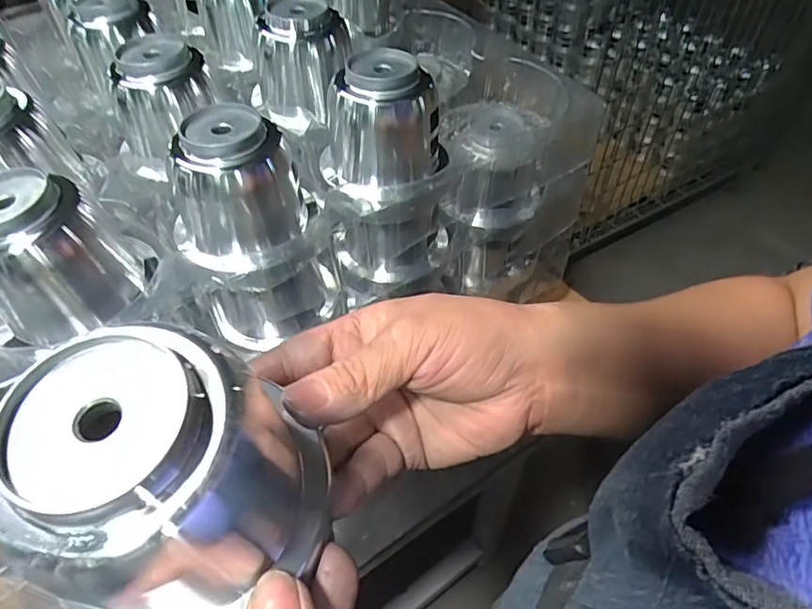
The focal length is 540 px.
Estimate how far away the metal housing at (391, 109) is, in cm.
36.1
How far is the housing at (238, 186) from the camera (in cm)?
32.5
